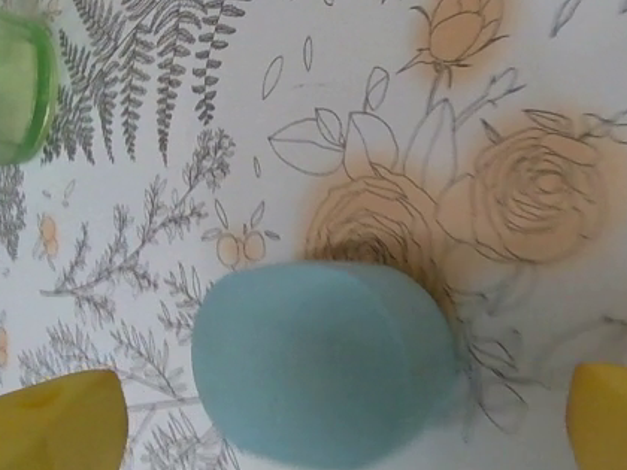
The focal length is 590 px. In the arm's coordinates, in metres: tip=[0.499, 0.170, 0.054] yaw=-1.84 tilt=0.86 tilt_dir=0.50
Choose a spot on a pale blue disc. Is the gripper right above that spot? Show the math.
Pale blue disc: pixel (321, 364)
Going straight down, the gripper lands at: (389, 384)
Error right in the picture ≈ -0.015 m
Error up in the picture ≈ 0.002 m
Picture right, in the arm's axes = (cos(yaw), sin(yaw)) = (cos(-1.84), sin(-1.84)) = (-0.266, -0.964)
Picture up, in the arm's axes = (-sin(yaw), cos(yaw)) = (0.964, -0.266)
Move = error right × picture right + error up × picture up = -0.015 × (-0.266, -0.964) + 0.002 × (0.964, -0.266) = (0.006, 0.014) m
Goal = tip + move = (0.499, 0.170) + (0.006, 0.014) = (0.505, 0.184) m
Length of the move = √(0.006² + 0.014²) = 0.015 m
Lined up (within 0.02 m)? 0.015 < 0.02, so yes
